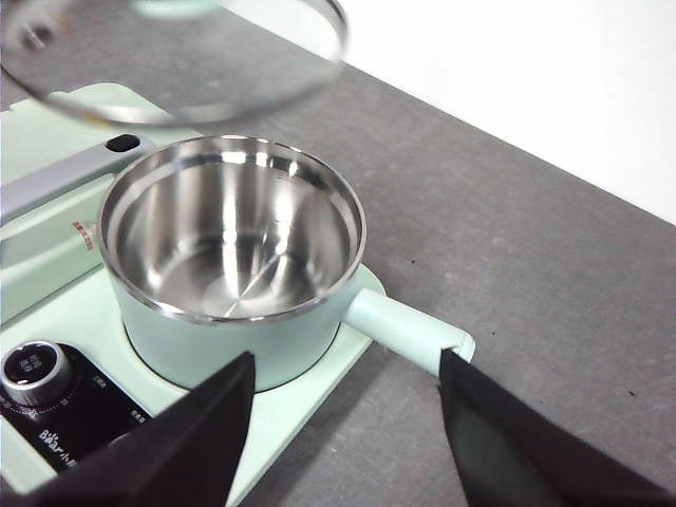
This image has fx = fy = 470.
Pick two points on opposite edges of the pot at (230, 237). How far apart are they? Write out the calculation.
Real span ≈ 16.2 cm
Edge pixels: (271, 142), (293, 378)
Span in the image = √((293 - 271)² + (378 - 142)²) = 237 px
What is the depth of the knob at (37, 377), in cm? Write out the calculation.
Real span ≈ 3.8 cm
Edge pixels: (21, 344), (50, 402)
Span in the image = √((50 - 21)² + (402 - 344)²) = 65 px
Depth = focal length · real span / span in the image = 470 · 3.8 / 65 = 27.5 cm
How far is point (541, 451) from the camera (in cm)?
7.5
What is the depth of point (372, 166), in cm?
58.6
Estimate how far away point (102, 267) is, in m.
0.345
